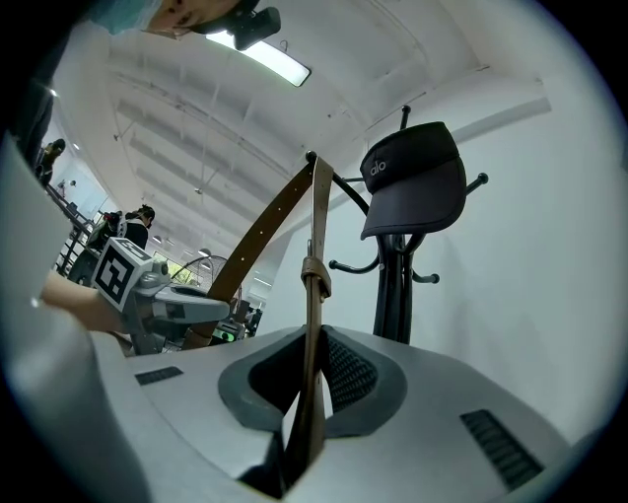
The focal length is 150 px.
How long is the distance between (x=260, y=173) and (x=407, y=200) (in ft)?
10.757

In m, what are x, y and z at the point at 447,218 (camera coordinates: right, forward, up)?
(0.120, 0.106, 0.030)

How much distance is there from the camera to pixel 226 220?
160.74 inches

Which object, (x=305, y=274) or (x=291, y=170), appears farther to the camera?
(x=291, y=170)

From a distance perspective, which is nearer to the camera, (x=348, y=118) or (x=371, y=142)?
(x=371, y=142)

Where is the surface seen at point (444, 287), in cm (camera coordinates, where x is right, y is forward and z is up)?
(39.2, 35.7, -10.9)

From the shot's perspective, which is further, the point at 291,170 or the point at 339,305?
the point at 291,170

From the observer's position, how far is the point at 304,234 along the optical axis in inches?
58.89

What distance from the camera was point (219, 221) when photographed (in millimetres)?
4058

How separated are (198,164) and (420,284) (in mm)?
4311

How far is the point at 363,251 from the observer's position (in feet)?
2.387

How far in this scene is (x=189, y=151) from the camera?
7.591ft

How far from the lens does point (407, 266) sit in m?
0.210

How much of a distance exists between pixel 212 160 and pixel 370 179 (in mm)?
3783

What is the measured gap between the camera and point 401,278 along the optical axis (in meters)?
0.203

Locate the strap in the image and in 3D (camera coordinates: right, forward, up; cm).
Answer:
(315, 296), at (0.1, 10.3, -3.2)

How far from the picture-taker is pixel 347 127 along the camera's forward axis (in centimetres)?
157.9

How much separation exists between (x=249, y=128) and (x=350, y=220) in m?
2.412
